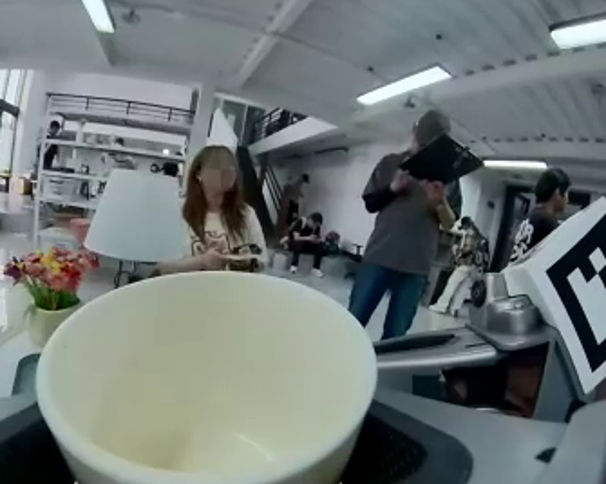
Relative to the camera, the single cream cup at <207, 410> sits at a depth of 9 cm.
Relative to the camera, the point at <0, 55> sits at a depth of 184 cm.
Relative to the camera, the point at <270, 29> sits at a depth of 235 cm.
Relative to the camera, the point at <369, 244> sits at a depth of 160 cm.
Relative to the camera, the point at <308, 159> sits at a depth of 641 cm.
